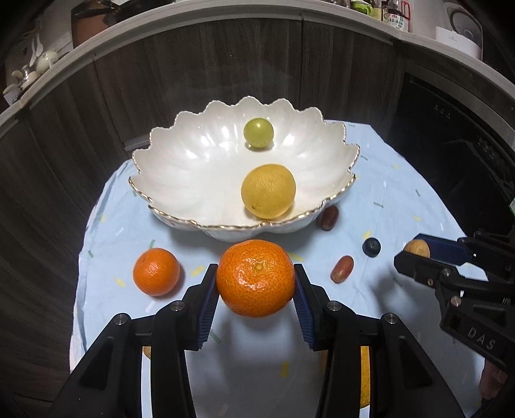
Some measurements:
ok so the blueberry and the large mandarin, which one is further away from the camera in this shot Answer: I'd go with the blueberry.
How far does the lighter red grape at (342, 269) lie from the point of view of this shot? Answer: About 17.0 cm.
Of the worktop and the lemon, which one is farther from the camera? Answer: The worktop, I'd say.
